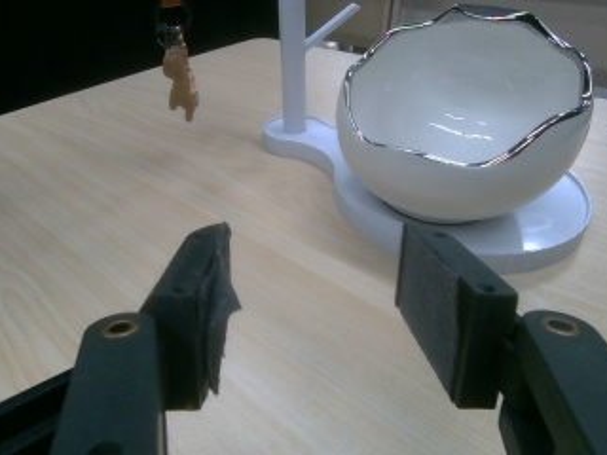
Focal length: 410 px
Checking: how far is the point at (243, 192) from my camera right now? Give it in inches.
12.1 in
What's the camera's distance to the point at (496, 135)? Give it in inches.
10.7 in
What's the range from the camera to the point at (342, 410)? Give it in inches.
6.9 in
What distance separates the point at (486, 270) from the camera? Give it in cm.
7.9 cm
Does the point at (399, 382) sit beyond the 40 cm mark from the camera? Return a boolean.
false
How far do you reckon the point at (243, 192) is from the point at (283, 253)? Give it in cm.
7.6 cm
